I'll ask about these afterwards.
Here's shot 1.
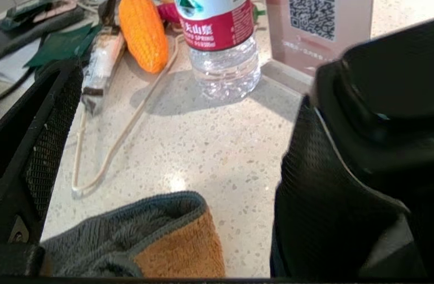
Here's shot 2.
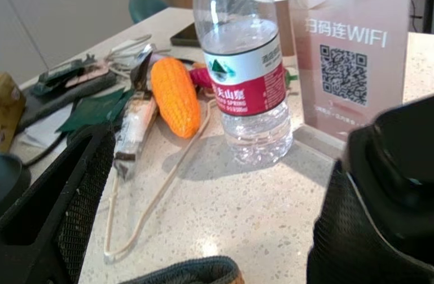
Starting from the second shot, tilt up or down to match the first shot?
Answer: Down.
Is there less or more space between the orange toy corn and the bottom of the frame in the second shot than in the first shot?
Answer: Less.
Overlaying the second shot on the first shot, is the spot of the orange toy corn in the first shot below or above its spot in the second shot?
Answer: Above.
